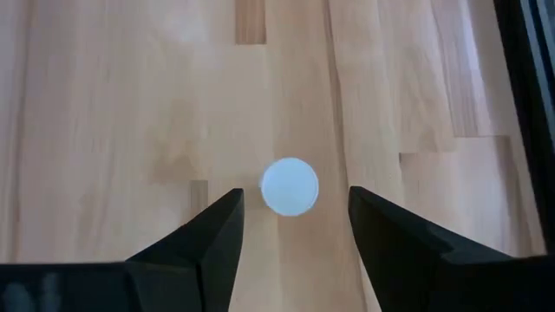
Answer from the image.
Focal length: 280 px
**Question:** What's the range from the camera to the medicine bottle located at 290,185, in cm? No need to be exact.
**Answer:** 13 centimeters.

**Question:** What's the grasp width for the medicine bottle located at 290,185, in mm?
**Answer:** 27 millimeters.

